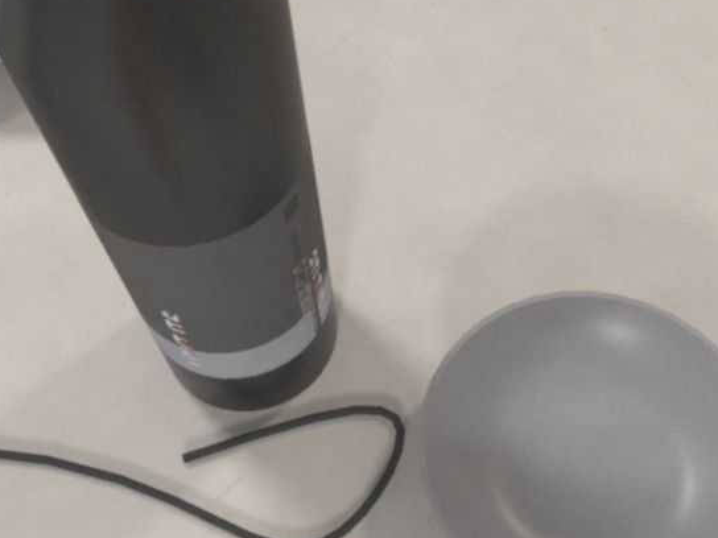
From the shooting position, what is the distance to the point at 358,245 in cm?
50.0

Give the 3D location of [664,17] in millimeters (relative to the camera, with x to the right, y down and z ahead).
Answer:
(180, -148, 567)

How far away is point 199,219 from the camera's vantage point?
310mm

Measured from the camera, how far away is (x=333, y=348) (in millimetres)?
469

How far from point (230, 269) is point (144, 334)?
156 millimetres

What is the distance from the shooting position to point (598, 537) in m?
0.42

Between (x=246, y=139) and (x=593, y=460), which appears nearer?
(x=246, y=139)

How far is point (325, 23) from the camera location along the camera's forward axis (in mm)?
579

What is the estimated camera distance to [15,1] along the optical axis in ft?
0.82

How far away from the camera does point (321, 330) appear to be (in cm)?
43.5

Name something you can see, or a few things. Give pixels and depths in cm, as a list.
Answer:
- bowl [594,451]: 43.6 cm

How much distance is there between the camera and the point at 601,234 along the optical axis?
497mm

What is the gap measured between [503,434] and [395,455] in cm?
5.1

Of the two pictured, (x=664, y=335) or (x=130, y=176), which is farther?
(x=664, y=335)

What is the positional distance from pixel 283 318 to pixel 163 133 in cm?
13.7

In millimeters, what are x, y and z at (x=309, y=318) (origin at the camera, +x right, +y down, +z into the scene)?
(-21, 21, 412)

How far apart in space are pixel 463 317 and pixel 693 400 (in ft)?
0.37
